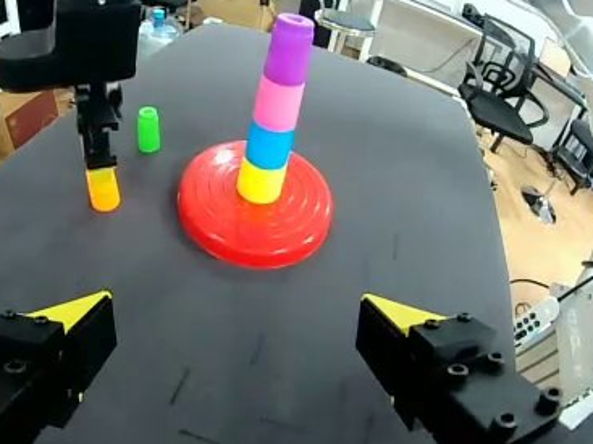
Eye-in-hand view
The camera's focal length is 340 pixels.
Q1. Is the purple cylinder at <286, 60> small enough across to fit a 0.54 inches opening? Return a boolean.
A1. False

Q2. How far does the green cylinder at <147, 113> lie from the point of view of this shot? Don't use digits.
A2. Seventeen inches

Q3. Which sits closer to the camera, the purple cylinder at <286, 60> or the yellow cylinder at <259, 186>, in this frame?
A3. The purple cylinder

